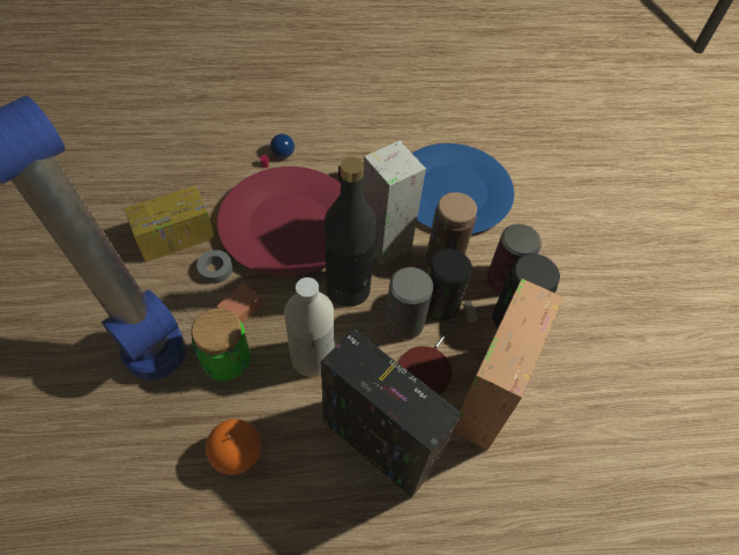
The can at (512,251) has a depth from the camera of 38.0 in.
The ball at (282,146) appears at a camera distance of 46.3 in.
Between the box at (393,198) and the point at (146,10), the one closer to the camera is the box at (393,198).
Of the point at (71,226) and the point at (698,96), the one farther from the camera is the point at (698,96).
